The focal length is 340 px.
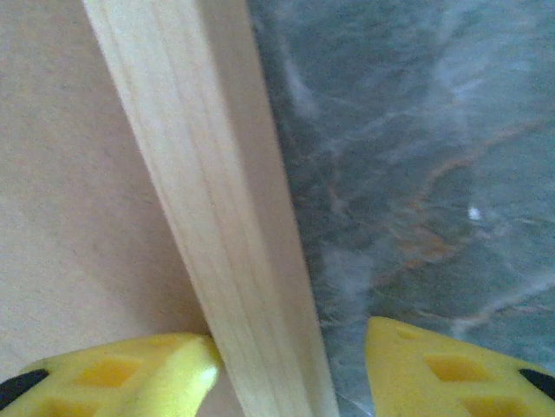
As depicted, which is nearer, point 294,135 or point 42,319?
point 294,135

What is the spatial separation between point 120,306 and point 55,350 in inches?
1.87

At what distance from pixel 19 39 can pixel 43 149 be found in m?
0.03

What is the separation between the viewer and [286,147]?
0.08 metres

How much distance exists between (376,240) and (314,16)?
0.05 m

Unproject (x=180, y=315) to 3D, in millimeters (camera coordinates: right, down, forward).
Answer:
(-33, 36, 111)

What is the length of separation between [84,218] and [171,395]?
6.3cm

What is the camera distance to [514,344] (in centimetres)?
9.2

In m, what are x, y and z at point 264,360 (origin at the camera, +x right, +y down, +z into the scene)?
(-0.004, 0.036, 0.079)

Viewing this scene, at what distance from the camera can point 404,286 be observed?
0.296 ft

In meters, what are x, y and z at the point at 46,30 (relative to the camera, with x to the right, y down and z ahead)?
(-0.057, -0.043, 0.082)

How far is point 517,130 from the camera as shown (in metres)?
0.07

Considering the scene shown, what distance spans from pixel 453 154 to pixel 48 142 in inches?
4.20

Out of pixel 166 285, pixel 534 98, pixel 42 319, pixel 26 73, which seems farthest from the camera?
pixel 42 319

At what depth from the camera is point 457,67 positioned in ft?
0.22

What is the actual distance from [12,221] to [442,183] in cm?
13.1

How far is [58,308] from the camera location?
12.8cm

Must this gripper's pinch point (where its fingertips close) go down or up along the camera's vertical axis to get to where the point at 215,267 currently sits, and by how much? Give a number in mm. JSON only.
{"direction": "up", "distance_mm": 23}

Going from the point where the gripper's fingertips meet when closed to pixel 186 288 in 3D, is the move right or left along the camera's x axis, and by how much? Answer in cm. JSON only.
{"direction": "left", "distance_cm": 3.1}

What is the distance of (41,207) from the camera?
108 millimetres

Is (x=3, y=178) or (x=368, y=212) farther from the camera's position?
(x=3, y=178)

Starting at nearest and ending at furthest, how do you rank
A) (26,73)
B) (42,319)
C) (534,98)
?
1. (534,98)
2. (26,73)
3. (42,319)

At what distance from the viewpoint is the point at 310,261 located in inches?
3.64

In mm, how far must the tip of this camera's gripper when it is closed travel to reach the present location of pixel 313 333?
9

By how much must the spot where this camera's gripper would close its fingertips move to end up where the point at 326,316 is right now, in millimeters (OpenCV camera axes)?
(13, -2, 7)

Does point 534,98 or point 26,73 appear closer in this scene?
point 534,98

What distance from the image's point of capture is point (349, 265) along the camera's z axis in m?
0.09
